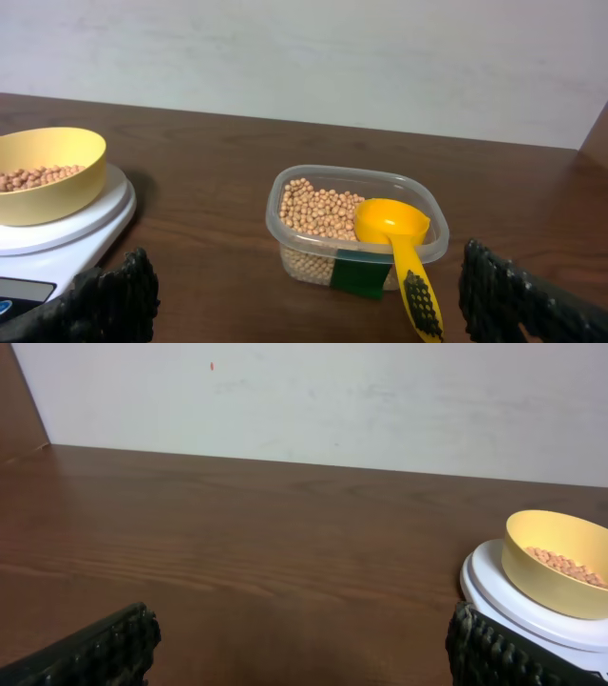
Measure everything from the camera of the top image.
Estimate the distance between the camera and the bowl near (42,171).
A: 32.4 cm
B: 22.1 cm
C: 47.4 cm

A

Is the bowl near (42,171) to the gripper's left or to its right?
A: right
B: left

B

